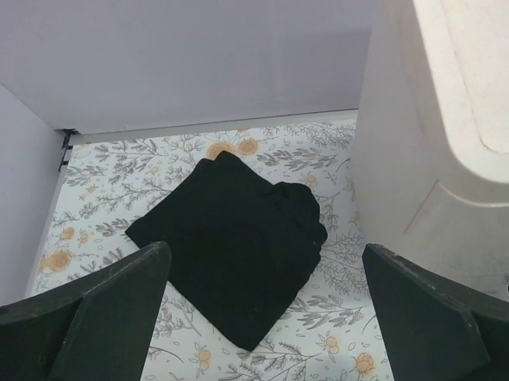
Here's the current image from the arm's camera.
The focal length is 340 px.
**is the black cloth @ (x=244, y=236) on the gripper's right side
Yes or no?**
No

**How far does the hand need to go straight ahead to be even with the black cloth @ (x=244, y=236)? Use a full sentence.**
The black cloth @ (x=244, y=236) lies ahead of the gripper tips, along the gripper axis, by 150 mm.

